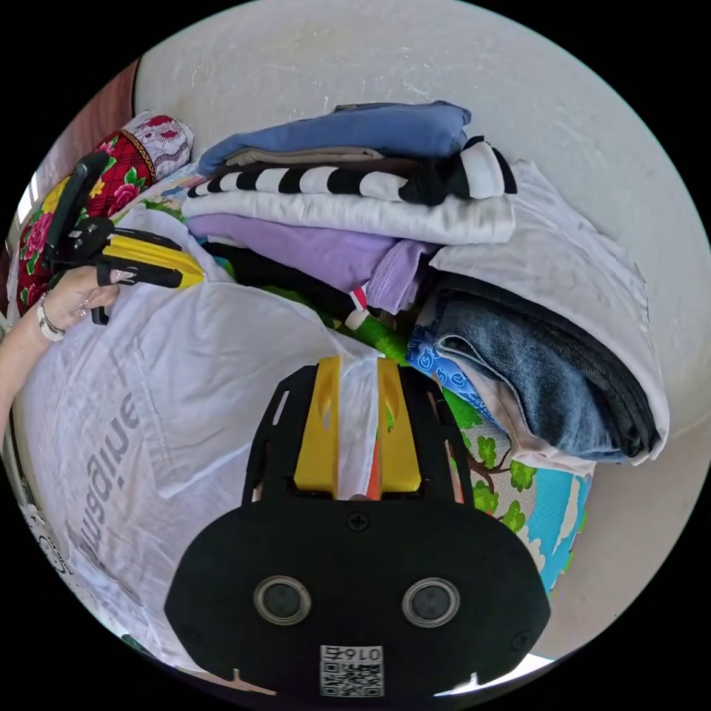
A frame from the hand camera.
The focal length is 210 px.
**What's the camera's distance to pixel [322, 275]? Roughly is fine. Don't use digits.**
six inches

**how far is it pixel [469, 441] to pixel [488, 240]
Roughly is fine. Don't use digits.**
seven inches

**How far does pixel [374, 207] lie from the point of view of this shot? Roughly is fine. Don't use digits.**
five inches

